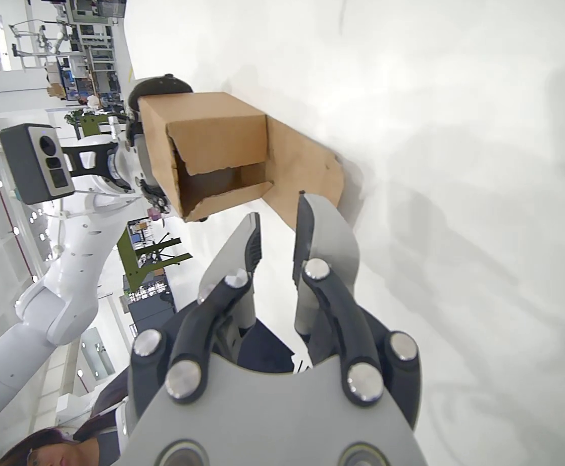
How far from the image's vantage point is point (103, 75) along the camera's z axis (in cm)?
386.3

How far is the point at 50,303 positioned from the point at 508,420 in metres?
0.60

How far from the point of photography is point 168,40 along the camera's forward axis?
307 mm

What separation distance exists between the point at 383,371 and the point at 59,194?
0.28 metres

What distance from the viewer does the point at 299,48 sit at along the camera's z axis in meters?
0.14

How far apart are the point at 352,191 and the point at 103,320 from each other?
257.40 inches

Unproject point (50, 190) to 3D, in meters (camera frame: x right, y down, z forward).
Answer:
(-0.202, -0.036, 0.197)

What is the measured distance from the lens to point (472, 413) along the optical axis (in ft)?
0.41

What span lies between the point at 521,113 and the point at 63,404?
6818 mm

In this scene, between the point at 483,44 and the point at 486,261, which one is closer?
the point at 483,44

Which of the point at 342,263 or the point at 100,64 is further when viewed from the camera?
the point at 100,64

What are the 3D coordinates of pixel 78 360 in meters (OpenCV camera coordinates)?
(-4.259, 2.671, 4.933)

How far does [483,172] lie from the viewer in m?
0.09

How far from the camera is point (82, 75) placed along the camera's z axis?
3.82 m

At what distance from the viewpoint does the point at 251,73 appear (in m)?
0.19

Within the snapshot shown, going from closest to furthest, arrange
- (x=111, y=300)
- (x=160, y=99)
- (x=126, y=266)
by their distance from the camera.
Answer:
(x=160, y=99), (x=126, y=266), (x=111, y=300)

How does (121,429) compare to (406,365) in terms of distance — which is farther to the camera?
(121,429)

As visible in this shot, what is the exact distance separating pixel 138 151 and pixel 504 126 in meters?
0.28

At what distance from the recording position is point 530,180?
0.245 feet

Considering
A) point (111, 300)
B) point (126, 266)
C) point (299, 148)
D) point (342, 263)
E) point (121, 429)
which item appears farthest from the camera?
point (111, 300)

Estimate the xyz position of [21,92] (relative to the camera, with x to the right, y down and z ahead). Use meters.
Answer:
(-4.591, -2.431, 3.644)

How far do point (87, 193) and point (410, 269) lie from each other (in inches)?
15.70

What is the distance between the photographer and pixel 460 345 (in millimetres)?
119
